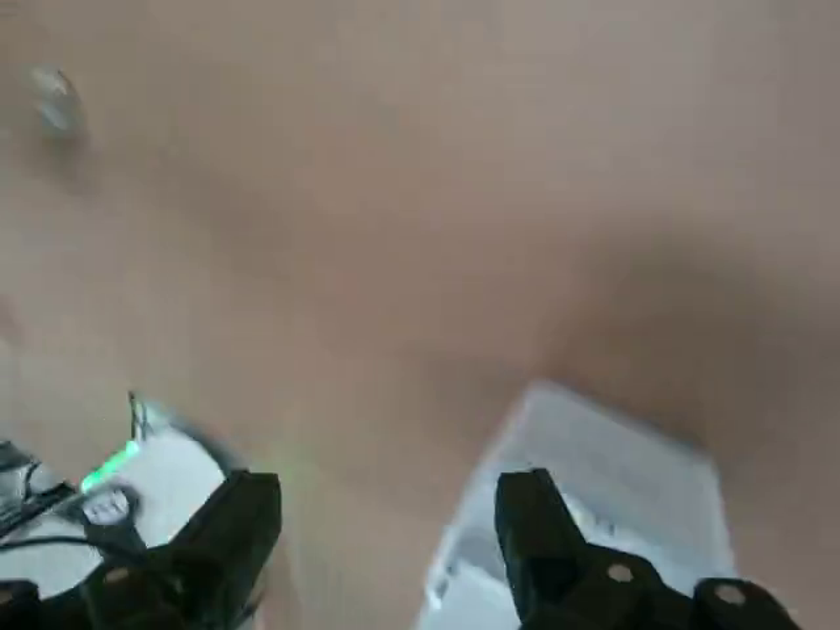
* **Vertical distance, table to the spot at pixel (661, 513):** 3.1 in
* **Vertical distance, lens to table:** 14.1 in
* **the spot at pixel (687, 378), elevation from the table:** 0.0 in
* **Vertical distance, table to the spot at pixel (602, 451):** 1.9 in
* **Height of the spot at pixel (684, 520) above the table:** 2.9 in
